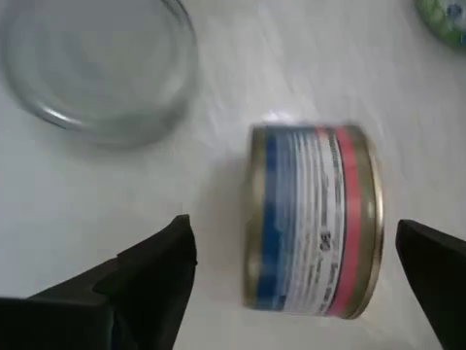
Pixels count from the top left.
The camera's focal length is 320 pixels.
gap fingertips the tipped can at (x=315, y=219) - 0.6 cm.
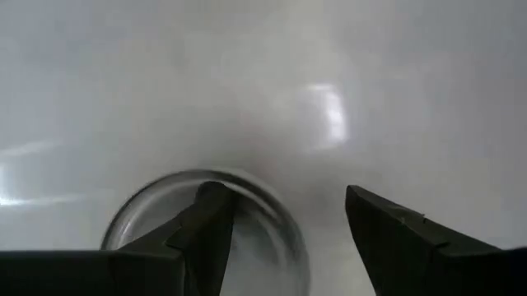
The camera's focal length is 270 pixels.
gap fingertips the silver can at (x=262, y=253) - 4.9 cm.
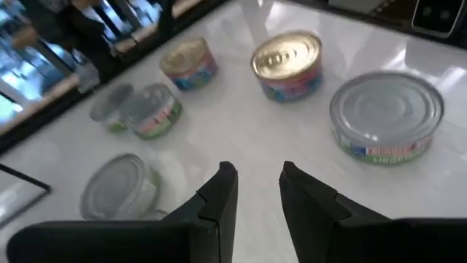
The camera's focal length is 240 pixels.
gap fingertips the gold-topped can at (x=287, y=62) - 19.8 cm.
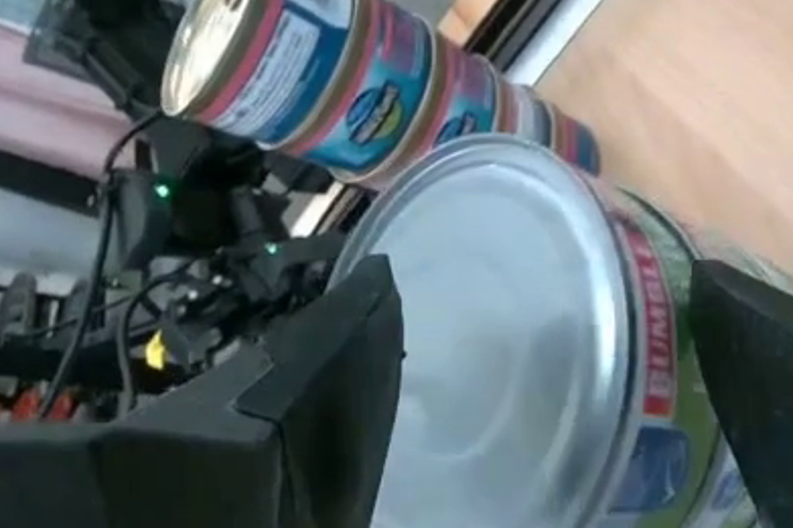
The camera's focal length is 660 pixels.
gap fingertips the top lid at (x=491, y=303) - 1.7 cm.
